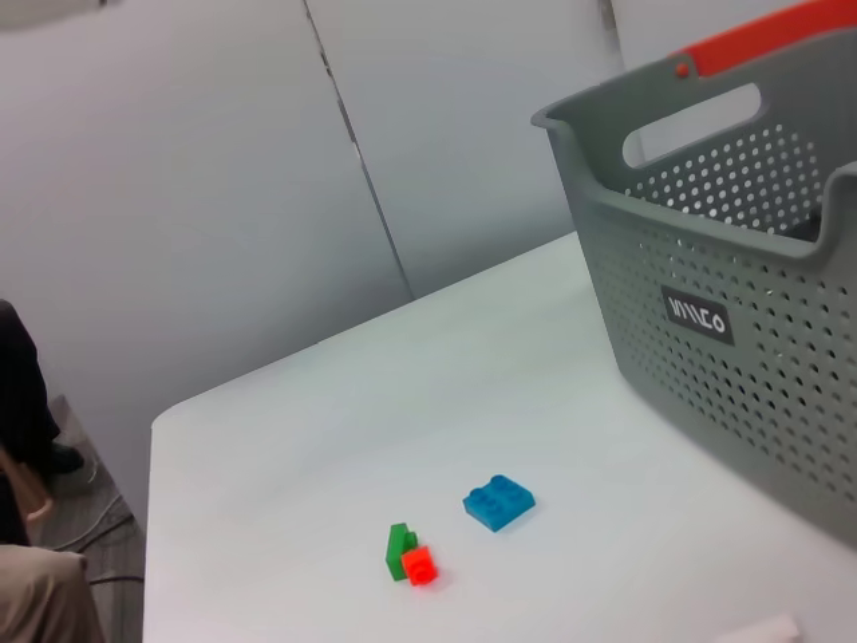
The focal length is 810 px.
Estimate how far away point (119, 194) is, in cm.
82.8
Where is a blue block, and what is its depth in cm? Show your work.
Position in the image: (501, 501)
Opposite edges: (474, 518), (520, 486)
Apparent span = √((520 - 474)² + (518 - 486)²) = 56 px
Real span ≈ 3.4 cm
Distance from the camera = focal length × real span / apparent span = 810 × 3.4 / 56 = 49.2 cm
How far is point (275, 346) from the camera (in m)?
0.925
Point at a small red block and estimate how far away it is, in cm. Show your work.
Position in the image: (418, 563)
Opposite edges: (412, 550), (426, 583)
Apparent span = √((426 - 412)² + (583 - 550)²) = 36 px
Real span ≈ 2.0 cm
Distance from the camera = focal length × real span / apparent span = 810 × 2.0 / 36 = 45.0 cm
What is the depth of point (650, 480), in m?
0.480
